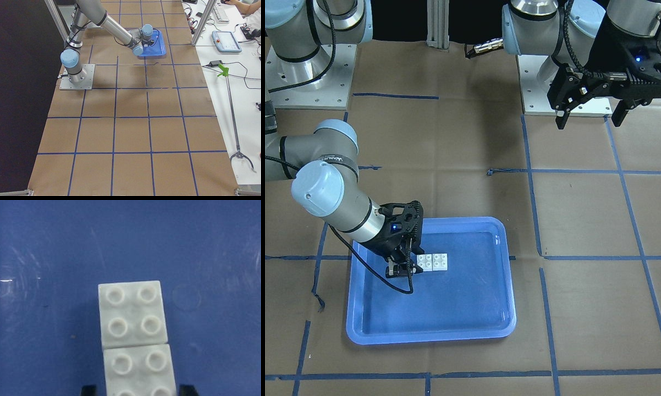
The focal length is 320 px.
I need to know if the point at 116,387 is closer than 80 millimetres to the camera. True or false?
false

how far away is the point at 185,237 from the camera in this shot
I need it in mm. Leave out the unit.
198

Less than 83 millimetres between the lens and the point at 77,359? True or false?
false

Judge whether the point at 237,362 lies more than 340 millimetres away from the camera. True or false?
false

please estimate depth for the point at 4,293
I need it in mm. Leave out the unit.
178

